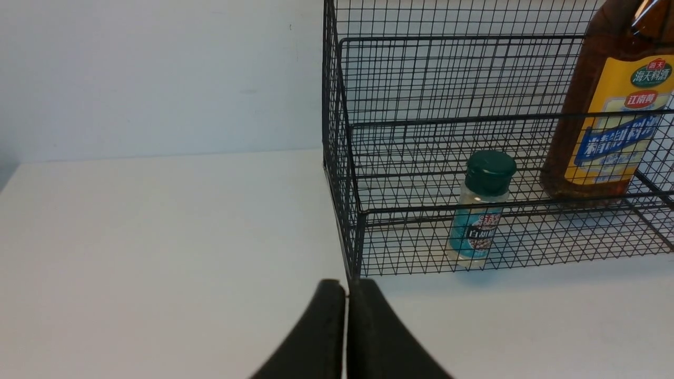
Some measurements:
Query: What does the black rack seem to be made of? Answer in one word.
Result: Metal
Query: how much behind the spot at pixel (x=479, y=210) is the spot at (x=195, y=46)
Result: Roughly 153 mm.
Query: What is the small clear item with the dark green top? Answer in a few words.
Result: A small capped bottle
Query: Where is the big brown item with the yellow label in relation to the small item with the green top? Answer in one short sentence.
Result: The big brown item is to the right of the small green-topped one.
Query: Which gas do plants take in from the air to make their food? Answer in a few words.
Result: Carbon dioxide
